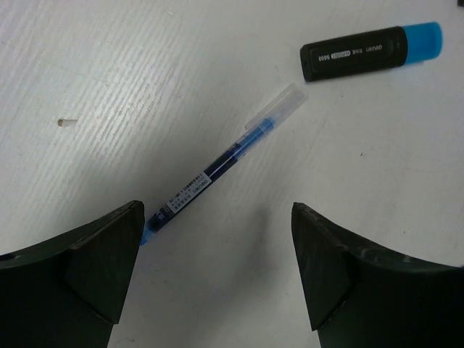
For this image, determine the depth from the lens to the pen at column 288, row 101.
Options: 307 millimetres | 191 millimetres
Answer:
191 millimetres
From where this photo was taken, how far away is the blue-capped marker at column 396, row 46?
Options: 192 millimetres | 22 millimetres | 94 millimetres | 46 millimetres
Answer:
192 millimetres
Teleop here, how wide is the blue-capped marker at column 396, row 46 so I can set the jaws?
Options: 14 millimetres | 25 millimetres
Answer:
25 millimetres
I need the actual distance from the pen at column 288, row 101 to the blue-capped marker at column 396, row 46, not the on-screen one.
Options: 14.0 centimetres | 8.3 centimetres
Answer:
8.3 centimetres
